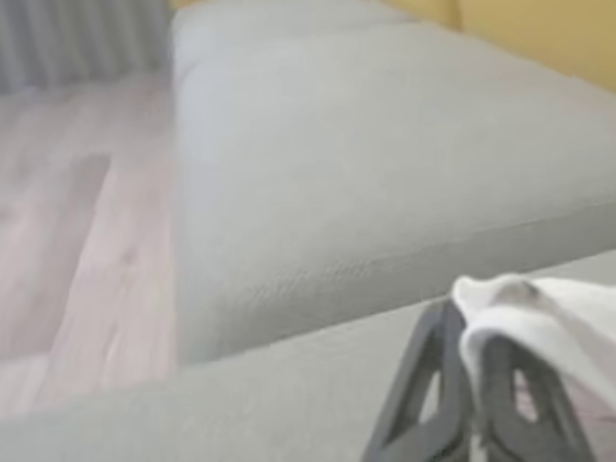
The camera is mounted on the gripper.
- Say how much deeper the spot at [418, 21] sits than the spot at [129, 351]. Report lengths in m. Round it. Digits only.
= 0.5
- Estimate the camera's range to the spot at [508, 131]. Report lengths in m. Round it. Digits only.
= 0.8
- What is the depth value of the spot at [151, 98]? Report lengths in m. Round it. Digits only.
= 3.1
